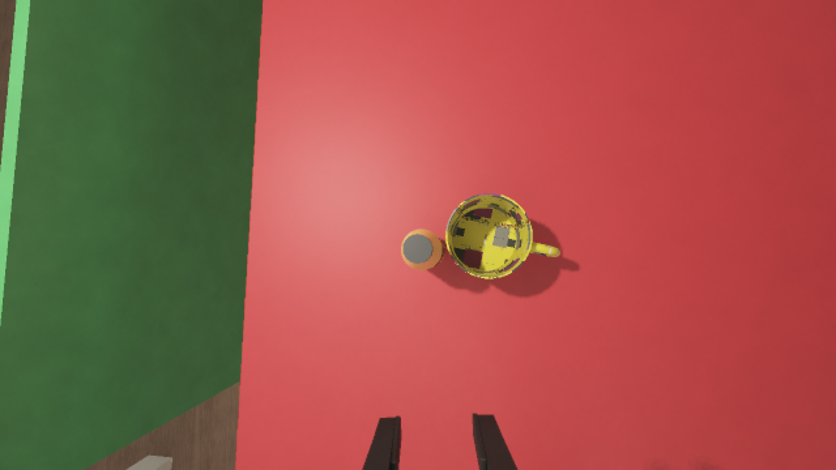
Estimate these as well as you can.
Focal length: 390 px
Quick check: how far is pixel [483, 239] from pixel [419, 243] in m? 0.152 m
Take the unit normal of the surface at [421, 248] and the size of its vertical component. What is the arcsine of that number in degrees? 90°
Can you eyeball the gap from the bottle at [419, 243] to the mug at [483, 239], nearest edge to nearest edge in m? 0.006 m
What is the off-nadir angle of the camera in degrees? 7°
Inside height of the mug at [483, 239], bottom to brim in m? 0.090 m
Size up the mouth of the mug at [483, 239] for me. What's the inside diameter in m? 0.091 m
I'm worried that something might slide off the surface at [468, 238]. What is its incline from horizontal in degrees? 0°
